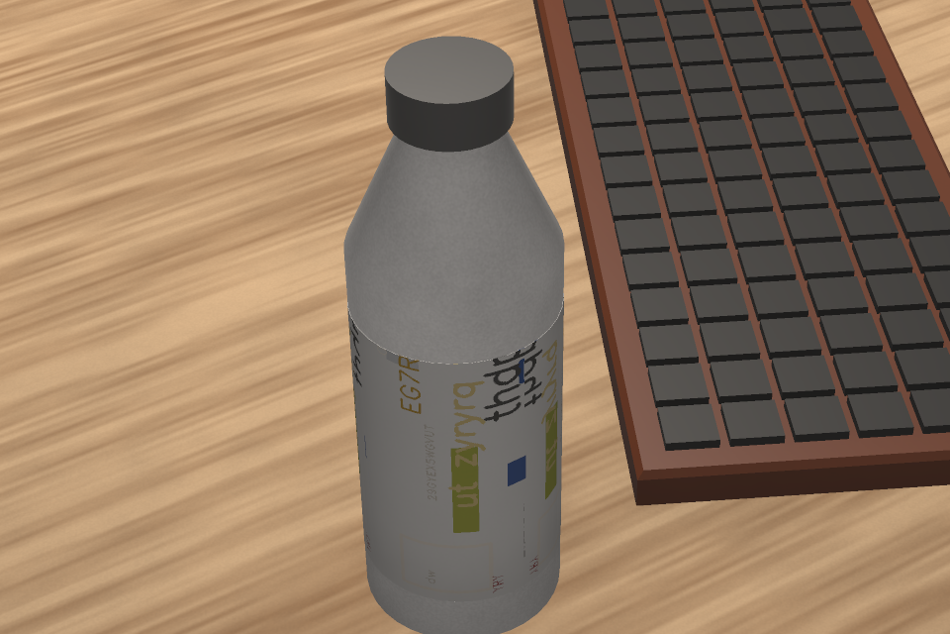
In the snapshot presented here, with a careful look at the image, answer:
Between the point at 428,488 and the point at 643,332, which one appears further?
the point at 643,332

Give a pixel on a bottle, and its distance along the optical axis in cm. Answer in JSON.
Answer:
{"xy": [456, 352], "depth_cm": 47.7}

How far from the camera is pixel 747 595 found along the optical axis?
55.1 centimetres

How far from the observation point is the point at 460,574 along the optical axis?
0.524 meters

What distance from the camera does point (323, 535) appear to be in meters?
0.572

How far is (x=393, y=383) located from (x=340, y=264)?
190 millimetres

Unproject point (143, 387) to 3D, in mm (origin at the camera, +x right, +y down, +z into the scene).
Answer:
(-104, 22, 625)

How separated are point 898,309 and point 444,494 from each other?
19.0 cm

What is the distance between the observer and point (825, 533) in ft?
1.867

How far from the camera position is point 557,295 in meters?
0.488

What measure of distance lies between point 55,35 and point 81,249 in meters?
0.149

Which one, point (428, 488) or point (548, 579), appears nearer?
point (428, 488)

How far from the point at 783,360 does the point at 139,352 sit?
205 millimetres

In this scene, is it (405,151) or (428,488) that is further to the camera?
(428,488)

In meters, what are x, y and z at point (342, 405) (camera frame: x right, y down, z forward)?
(-0.041, 0.028, 0.617)

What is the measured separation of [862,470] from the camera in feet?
1.886

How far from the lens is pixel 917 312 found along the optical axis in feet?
2.037

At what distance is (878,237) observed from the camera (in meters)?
0.655
